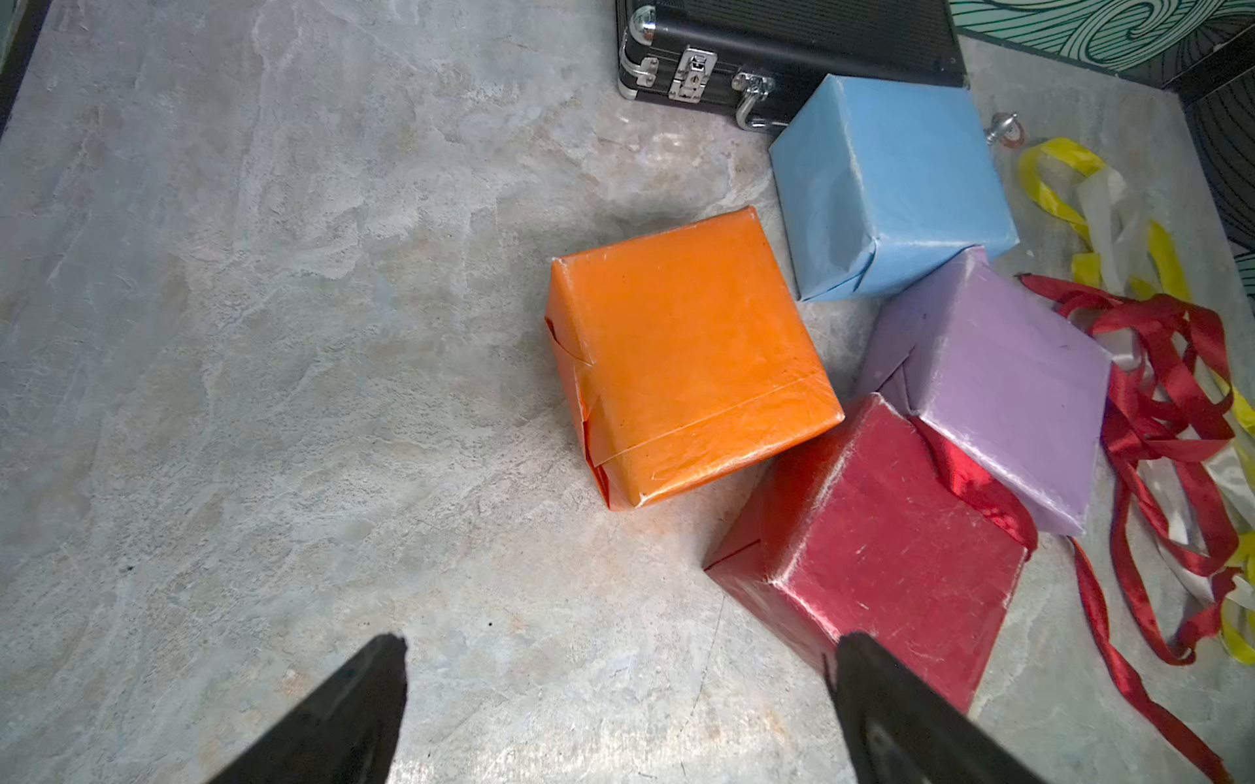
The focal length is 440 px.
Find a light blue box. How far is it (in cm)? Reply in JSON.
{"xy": [886, 178], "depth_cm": 30.1}
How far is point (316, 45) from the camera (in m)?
0.32
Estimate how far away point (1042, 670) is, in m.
0.33
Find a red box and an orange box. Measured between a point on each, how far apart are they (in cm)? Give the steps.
Red box: at (852, 548), depth: about 23.8 cm
Orange box: at (695, 379), depth: about 23.5 cm
Difference in the image plane: about 12.1 cm
Depth difference = 23.8 - 23.5 = 0.3 cm
Distance = sqrt(difference in the image plane^2 + depth difference^2) = sqrt(12.1^2 + 0.3^2) = 12.1 cm
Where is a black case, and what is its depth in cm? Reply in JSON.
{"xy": [773, 44], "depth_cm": 32.7}
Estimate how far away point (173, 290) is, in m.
0.26
